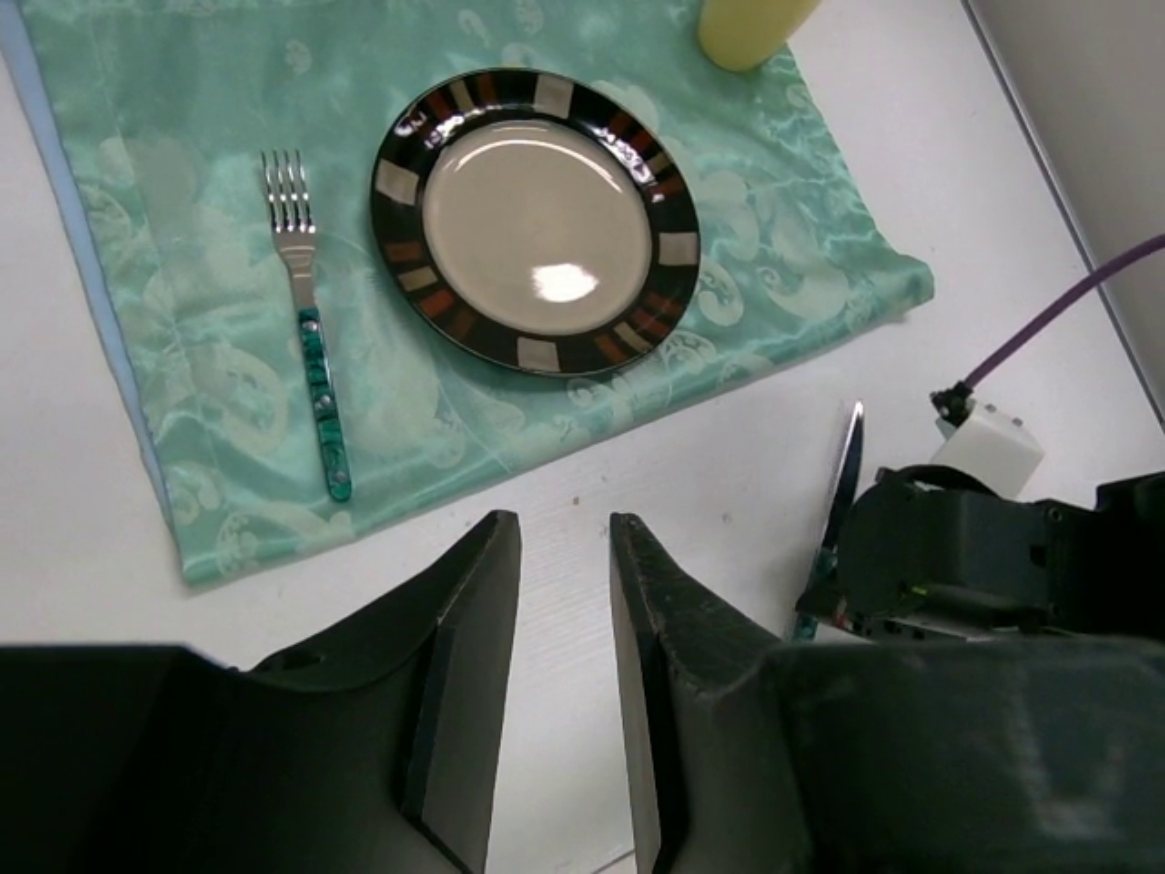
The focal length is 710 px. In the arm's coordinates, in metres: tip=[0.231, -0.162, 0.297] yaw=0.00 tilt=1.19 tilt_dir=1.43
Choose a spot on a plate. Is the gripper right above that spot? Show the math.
Plate: at (536, 226)
Spot straight below the gripper: (425, 606)
Offset right in the image ~ 0.058 m
Offset up in the image ~ 0.251 m
Image right, in the arm's axes = (cos(yaw), sin(yaw)) = (cos(0.00), sin(0.00)) = (1.000, 0.000)
Image up, in the arm's axes = (-sin(yaw), cos(yaw)) = (0.000, 1.000)
Move = offset right * image right + offset up * image up = 0.058 * (1.000, 0.000) + 0.251 * (0.000, 1.000) = (0.058, 0.251) m
Target = tip + move = (0.231, -0.162) + (0.058, 0.251) = (0.289, 0.089) m
Distance to move = sqrt(0.058**2 + 0.251**2) = 0.258 m
Lined up (within 0.02 m)? 0.258 >= 0.02, so no
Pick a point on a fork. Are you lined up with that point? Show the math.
Fork: at (288, 204)
Spot straight below the gripper: (425, 606)
Offset right in the image ~ -0.097 m
Offset up in the image ~ 0.238 m
Image right, in the arm's axes = (cos(yaw), sin(yaw)) = (cos(0.00), sin(0.00)) = (1.000, 0.000)
Image up, in the arm's axes = (-sin(yaw), cos(yaw)) = (0.000, 1.000)
Move = offset right * image right + offset up * image up = -0.097 * (1.000, 0.000) + 0.238 * (0.000, 1.000) = (-0.097, 0.238) m
Target = tip + move = (0.231, -0.162) + (-0.097, 0.238) = (0.134, 0.076) m
Distance to move = sqrt((-0.097)**2 + 0.238**2) = 0.257 m
Lined up (within 0.02 m)? 0.257 >= 0.02, so no
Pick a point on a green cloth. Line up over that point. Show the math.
Green cloth: at (172, 91)
Spot straight below the gripper: (425, 606)
Offset right in the image ~ -0.170 m
Offset up in the image ~ 0.302 m
Image right, in the arm's axes = (cos(yaw), sin(yaw)) = (cos(0.00), sin(0.00)) = (1.000, 0.000)
Image up, in the arm's axes = (-sin(yaw), cos(yaw)) = (0.000, 1.000)
Move = offset right * image right + offset up * image up = -0.170 * (1.000, 0.000) + 0.302 * (0.000, 1.000) = (-0.170, 0.302) m
Target = tip + move = (0.231, -0.162) + (-0.170, 0.302) = (0.061, 0.140) m
Distance to move = sqrt((-0.170)**2 + 0.302**2) = 0.347 m
Lined up before moving (within 0.02 m)? 0.347 >= 0.02, so no
